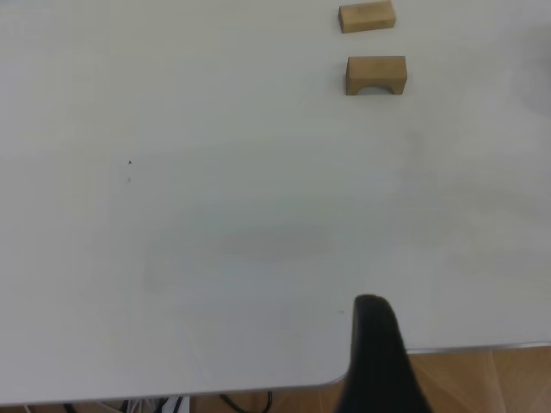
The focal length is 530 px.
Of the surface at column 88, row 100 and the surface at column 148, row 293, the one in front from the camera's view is the surface at column 148, row 293.
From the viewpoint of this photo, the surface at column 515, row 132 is fifty-five centimetres away.
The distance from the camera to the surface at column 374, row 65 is fifty-six centimetres.
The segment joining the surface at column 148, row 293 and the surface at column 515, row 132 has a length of forty centimetres.
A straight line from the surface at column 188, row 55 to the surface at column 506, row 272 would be forty-one centimetres long.
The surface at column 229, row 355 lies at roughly forty-six centimetres from the camera.
